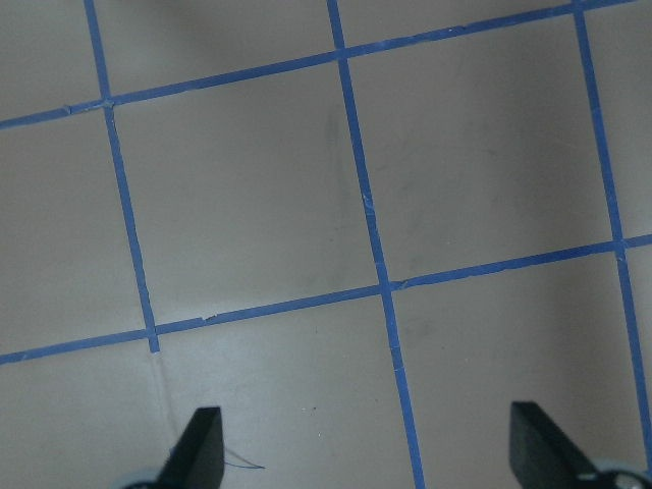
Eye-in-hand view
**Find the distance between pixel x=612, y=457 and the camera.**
48.3 cm or so.

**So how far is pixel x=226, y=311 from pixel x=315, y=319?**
My estimate is 9.2 cm.

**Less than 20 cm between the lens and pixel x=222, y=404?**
no

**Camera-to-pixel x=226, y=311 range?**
Maybe 48.9 cm.

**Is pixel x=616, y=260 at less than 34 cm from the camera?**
no

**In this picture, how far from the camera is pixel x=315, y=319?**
Depth: 48.6 cm.

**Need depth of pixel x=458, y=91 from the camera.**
Looks like 47.3 cm.

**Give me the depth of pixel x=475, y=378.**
Pixel x=475, y=378 sits about 48.4 cm away.

